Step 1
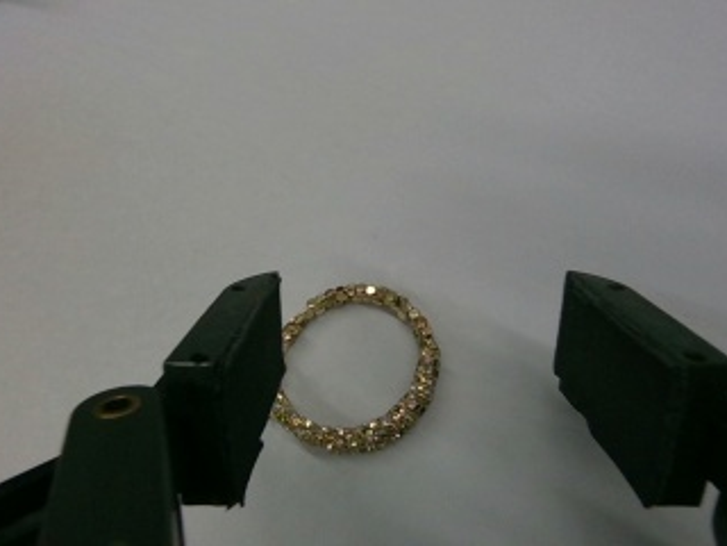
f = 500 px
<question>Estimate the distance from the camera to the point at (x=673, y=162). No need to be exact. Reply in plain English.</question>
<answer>Seen from the camera, the point at (x=673, y=162) lies at a depth of 139 millimeters.</answer>
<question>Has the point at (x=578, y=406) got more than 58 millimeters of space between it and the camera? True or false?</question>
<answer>True</answer>
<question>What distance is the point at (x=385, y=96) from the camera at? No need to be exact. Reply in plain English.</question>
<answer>The range from the camera to the point at (x=385, y=96) is 178 millimeters.</answer>
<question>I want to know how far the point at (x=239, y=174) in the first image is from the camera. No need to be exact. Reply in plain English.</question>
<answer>The image puts the point at (x=239, y=174) in the first image at a depth of 174 millimeters.</answer>
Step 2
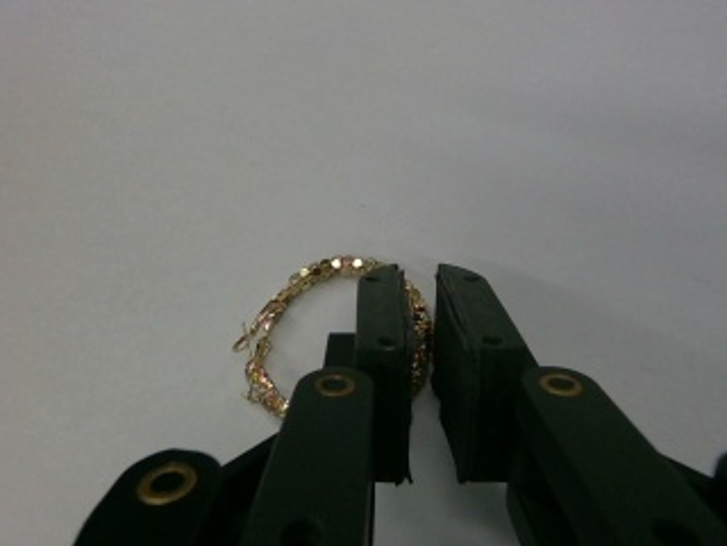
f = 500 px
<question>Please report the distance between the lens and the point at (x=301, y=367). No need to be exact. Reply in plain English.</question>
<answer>The camera's distance to the point at (x=301, y=367) comes out to 120 millimeters.</answer>
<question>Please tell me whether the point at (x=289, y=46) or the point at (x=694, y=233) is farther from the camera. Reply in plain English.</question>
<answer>Depth comparison of the point at (x=289, y=46) and the point at (x=694, y=233): the farther is the point at (x=289, y=46).</answer>
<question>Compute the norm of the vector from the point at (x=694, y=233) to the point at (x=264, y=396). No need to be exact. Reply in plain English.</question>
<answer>The actual distance between the point at (x=694, y=233) and the point at (x=264, y=396) is close to 108 millimeters.</answer>
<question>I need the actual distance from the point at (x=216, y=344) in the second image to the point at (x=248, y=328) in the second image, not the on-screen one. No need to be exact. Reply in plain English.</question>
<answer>From the point at (x=216, y=344) in the second image to the point at (x=248, y=328) in the second image it is 9 millimeters.</answer>
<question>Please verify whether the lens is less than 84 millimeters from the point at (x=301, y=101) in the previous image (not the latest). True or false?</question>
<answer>False</answer>
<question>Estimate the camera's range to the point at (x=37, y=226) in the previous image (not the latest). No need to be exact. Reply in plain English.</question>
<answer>The point at (x=37, y=226) in the previous image (not the latest) is at a depth of 183 millimeters.</answer>
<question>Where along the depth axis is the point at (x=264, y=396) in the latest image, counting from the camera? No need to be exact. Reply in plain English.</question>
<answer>By my estimate, the point at (x=264, y=396) in the latest image is 116 millimeters from the camera.</answer>
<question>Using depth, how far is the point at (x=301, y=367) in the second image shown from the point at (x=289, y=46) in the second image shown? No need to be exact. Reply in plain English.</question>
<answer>A straight line from the point at (x=301, y=367) in the second image shown to the point at (x=289, y=46) in the second image shown would be 120 millimeters long.</answer>
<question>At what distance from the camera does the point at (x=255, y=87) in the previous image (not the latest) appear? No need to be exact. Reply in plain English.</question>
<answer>The depth at the point at (x=255, y=87) in the previous image (not the latest) is 197 millimeters.</answer>
